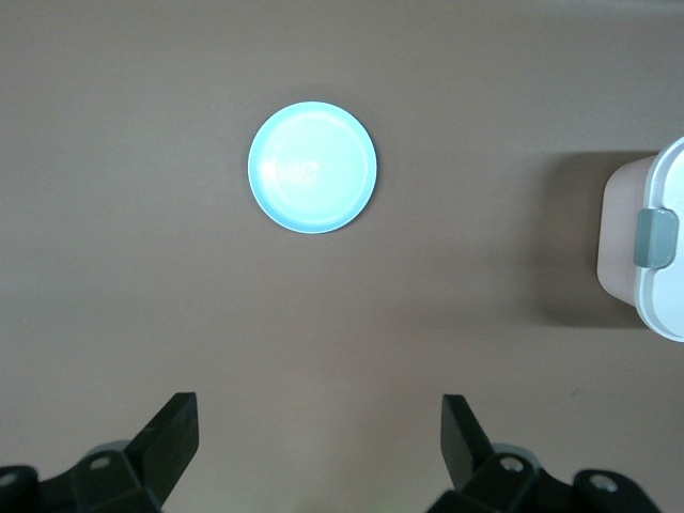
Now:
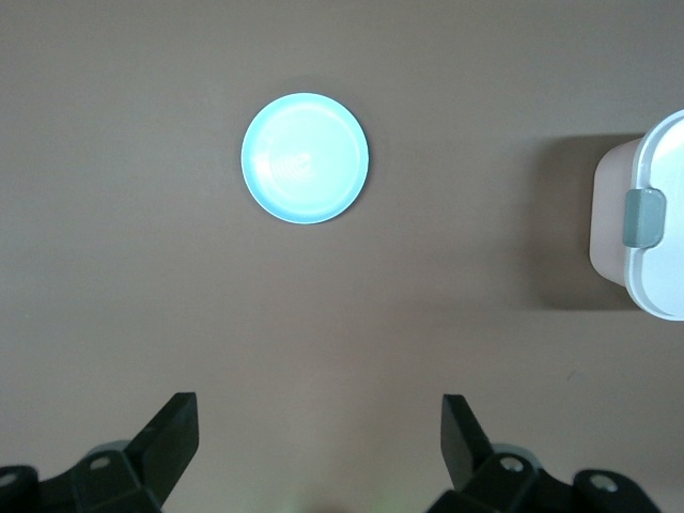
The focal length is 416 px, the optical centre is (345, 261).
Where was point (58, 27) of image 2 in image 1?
[68, 29]
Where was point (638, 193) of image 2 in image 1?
[651, 213]
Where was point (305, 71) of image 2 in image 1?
[314, 79]
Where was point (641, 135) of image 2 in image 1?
[654, 153]
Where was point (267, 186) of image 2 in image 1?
[273, 194]
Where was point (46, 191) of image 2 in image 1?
[50, 193]
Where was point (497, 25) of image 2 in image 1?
[509, 38]
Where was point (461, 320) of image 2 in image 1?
[465, 334]
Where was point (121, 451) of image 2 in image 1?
on the gripper
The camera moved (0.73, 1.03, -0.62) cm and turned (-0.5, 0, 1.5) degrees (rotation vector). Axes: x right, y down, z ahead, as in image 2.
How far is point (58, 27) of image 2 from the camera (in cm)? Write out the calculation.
Match in image 1: (68, 29)
Lens distortion: small
With the camera's turn undone = (68, 29) rotated by (0.5, 0, -1.5) degrees = (61, 32)
Shift in y = 32 - 27 = 5 px, too small to triangulate
Depth by eye ~ 60.1 cm
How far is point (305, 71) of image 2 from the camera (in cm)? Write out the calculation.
Match in image 1: (314, 79)
Lens distortion: small
With the camera's turn undone = (314, 79) rotated by (0.5, 0, -1.5) degrees = (309, 76)
Shift in y = 76 - 71 = 5 px, too small to triangulate
Depth by eye ~ 59.5 cm
